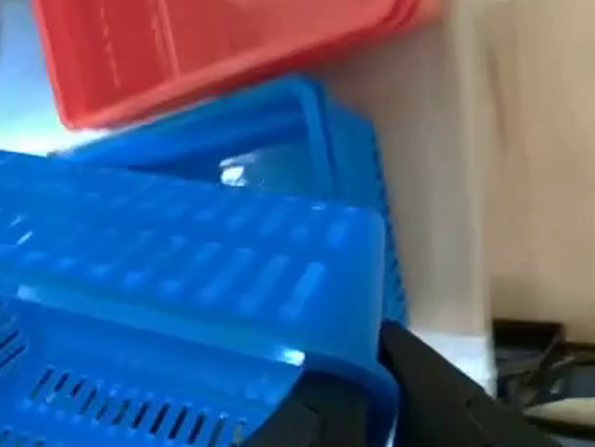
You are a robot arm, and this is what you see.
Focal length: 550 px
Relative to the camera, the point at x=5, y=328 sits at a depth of 185 millimetres.
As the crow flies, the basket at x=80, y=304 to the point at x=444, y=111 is 144 millimetres.
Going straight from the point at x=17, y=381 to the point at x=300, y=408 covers 154 millimetres.
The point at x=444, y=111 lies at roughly 193 millimetres from the camera.
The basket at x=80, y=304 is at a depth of 89 millimetres.
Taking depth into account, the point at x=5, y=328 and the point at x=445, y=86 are 168 millimetres apart.
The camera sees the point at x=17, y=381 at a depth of 187 millimetres.
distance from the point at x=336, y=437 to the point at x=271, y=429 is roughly 8 millimetres
